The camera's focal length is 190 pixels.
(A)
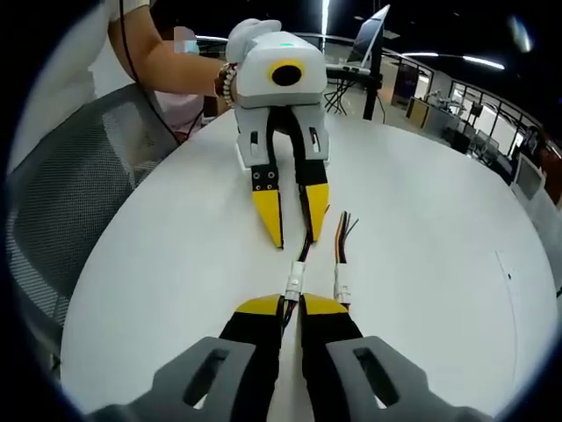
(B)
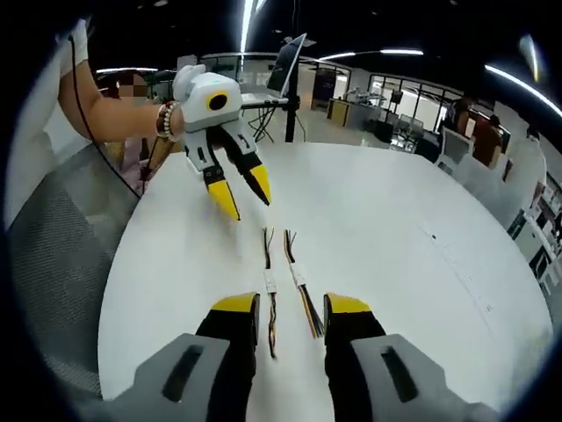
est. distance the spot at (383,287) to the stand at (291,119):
704 mm
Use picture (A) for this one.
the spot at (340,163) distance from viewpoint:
262 mm
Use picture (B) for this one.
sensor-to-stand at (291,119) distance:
704 mm
